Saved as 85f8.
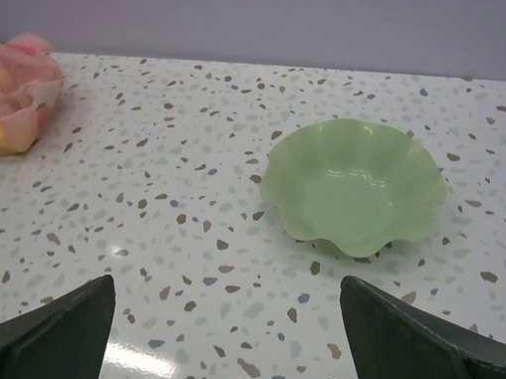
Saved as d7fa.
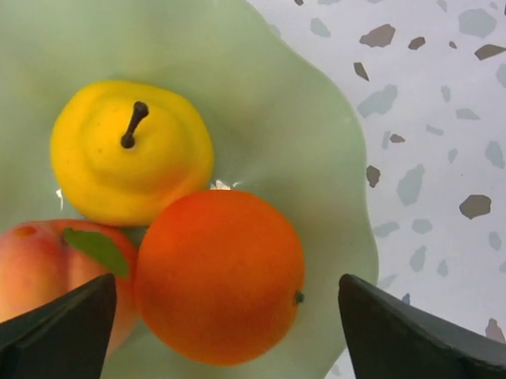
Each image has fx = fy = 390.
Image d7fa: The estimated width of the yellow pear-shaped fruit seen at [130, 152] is 72 mm.
